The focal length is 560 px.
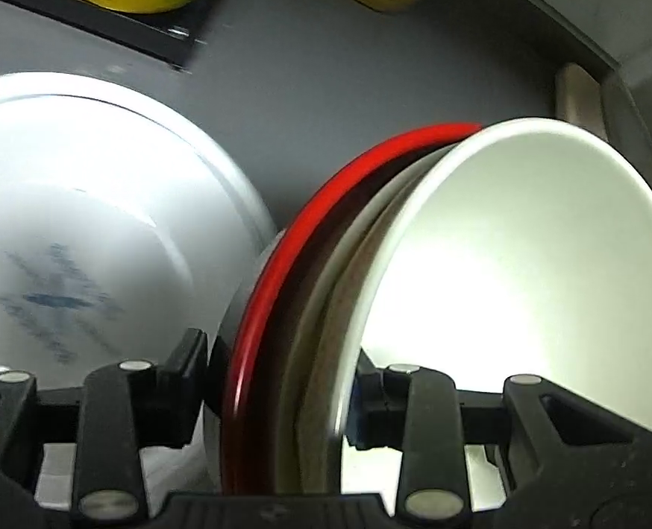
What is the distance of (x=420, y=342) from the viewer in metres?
0.20

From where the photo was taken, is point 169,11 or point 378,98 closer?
point 169,11

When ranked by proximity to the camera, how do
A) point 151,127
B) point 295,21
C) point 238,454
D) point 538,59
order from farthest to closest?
point 538,59
point 295,21
point 151,127
point 238,454

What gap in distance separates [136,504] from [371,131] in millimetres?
318

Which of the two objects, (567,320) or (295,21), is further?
(295,21)

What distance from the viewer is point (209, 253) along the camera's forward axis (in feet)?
0.81

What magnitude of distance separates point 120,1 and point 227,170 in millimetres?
107

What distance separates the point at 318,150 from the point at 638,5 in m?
0.37

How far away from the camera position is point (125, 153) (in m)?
0.24

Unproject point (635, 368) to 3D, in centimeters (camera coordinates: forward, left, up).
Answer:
(17.4, -11.3, -4.0)

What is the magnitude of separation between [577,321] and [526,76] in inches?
13.66

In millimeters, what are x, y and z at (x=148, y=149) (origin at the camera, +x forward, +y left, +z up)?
(241, 82, 53)

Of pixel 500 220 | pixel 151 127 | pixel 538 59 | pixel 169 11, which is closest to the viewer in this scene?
pixel 500 220

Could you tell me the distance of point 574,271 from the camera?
0.18 m

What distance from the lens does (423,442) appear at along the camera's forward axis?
0.259 ft

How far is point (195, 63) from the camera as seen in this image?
29.7 centimetres

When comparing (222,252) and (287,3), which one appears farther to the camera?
(287,3)

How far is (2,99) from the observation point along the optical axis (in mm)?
208

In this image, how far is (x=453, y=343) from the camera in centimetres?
20.2

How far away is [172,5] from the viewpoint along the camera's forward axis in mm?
262

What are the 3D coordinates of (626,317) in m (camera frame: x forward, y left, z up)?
(0.176, -0.108, -0.021)

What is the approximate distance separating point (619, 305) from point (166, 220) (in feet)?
0.64

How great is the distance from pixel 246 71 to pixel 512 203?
7.98 inches
